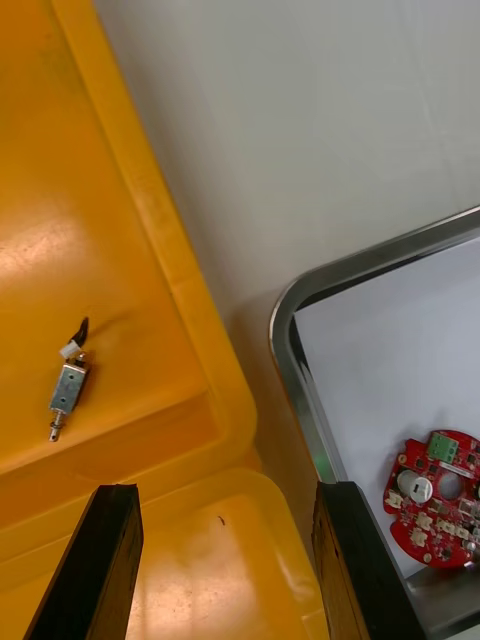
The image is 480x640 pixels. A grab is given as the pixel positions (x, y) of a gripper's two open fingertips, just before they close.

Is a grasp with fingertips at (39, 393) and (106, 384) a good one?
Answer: Yes

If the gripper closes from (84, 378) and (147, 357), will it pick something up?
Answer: No

